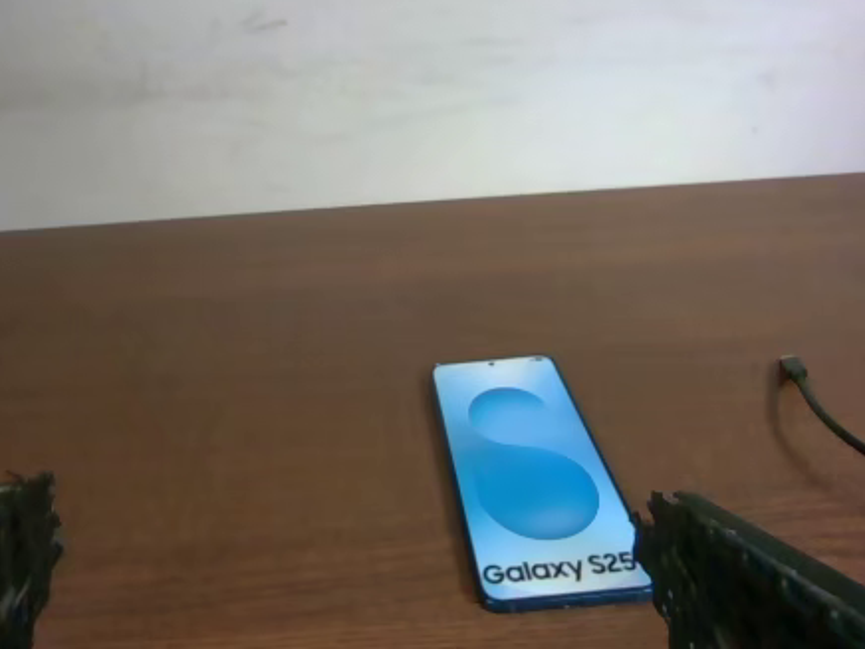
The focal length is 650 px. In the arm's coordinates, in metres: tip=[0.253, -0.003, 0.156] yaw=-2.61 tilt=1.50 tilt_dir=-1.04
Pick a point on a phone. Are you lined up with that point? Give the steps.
Phone: at (540, 497)
Spot straight below the gripper: below the picture
Offset right in the picture ≈ 0.073 m
Offset up in the picture ≈ 0.148 m
Picture right, in the arm's axes = (cos(yaw), sin(yaw)) = (cos(-2.61), sin(-2.61)) = (-0.862, -0.507)
Picture up, in the arm's axes = (-sin(yaw), cos(yaw)) = (0.507, -0.862)
Move = offset right × picture right + offset up × picture up = 0.073 × (-0.862, -0.507) + 0.148 × (0.507, -0.862) = (0.012, -0.165) m
New position = tip + move = (0.253, -0.003) + (0.012, -0.165) = (0.265, -0.168) m
Distance to move = √(0.012² + (-0.165)²) = 0.165 m
Lined up (within 0.02 m)? 0.165 ≥ 0.02, so no
